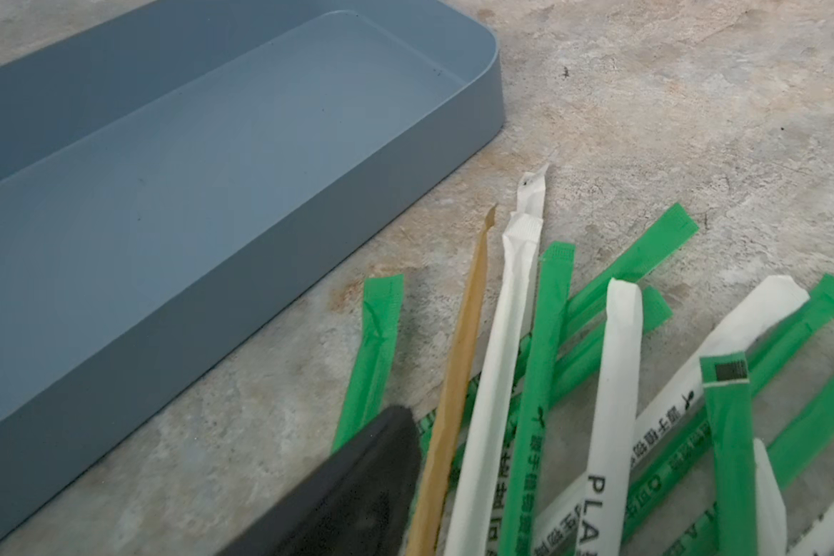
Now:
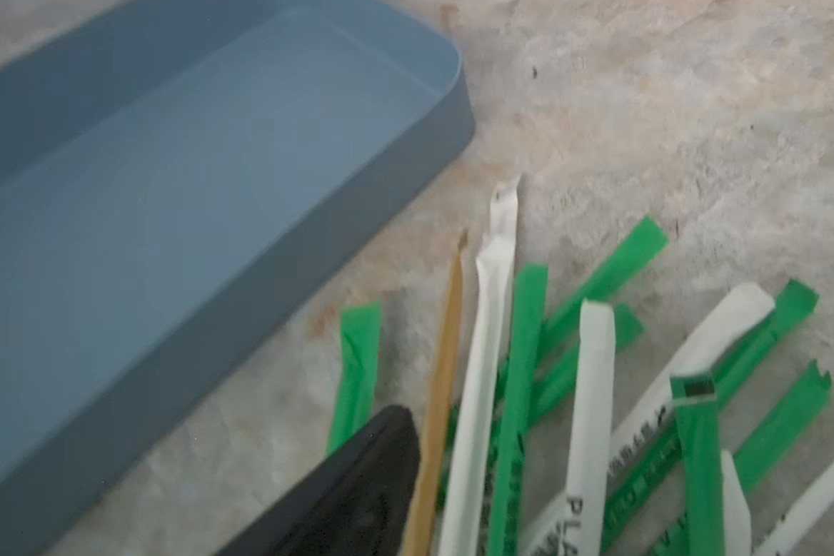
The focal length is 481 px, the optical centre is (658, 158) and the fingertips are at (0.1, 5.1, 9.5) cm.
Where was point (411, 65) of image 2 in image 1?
[446, 58]
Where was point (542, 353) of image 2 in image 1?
[565, 334]
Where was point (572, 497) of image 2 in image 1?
[594, 475]
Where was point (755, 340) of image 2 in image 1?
[788, 331]
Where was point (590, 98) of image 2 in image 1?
[619, 97]
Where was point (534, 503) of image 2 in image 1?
[551, 488]
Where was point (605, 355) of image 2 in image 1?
[631, 333]
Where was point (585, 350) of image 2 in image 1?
[611, 326]
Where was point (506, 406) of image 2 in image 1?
[527, 381]
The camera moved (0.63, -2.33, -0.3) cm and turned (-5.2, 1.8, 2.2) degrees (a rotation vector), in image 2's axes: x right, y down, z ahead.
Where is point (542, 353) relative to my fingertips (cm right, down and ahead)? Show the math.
In image 1: (565, 334)
Lens distortion: small
With the camera's turn undone = (565, 334) rotated by (5.2, -1.8, -2.2) degrees = (558, 291)
Shift in y = 291 - 353 = -62 px
Pixels from centre = 291 - 158 = 133 px
Depth = (focal length × move down - pixels from centre × move ahead) / shift = (481 × (-2.33) - 133 × (-0.3)) / (-62) = (-1120.73 - (-39.9)) / (-62) = -1080.83 / (-62) = 17.4 cm
Right of the camera ≈ -4.2 cm
Down from the camera ≈ 6.6 cm
Offset = (right, down, depth) - fingertips = (-4.2, 6.6, 17.4) - (0.1, 5.1, 9.5) = (-4.3, 1.5, 7.9) cm
Would the fingertips close on that exact spot? no
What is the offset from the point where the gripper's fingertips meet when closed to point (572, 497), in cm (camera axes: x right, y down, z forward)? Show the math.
In image 1: (594, 475)
Lens distortion: small
With the camera's turn undone = (594, 475) rotated by (5.2, -1.8, -2.2) degrees = (593, 419)
Shift in y = 419 - 497 = -78 px
Pixels from centre = 419 - 158 = 261 px
Depth = (focal length × move down - pixels from centre × move ahead) / shift = (481 × (-2.33) - 261 × (-0.3)) / (-78) = (-1120.73 - (-78.3)) / (-78) = -1042.43 / (-78) = 13.4 cm
Right of the camera ≈ -2.4 cm
Down from the camera ≈ 8.9 cm
Offset = (right, down, depth) - fingertips = (-2.4, 8.9, 13.4) - (0.1, 5.1, 9.5) = (-2.5, 3.8, 3.9) cm
Would the fingertips close on that exact spot? no
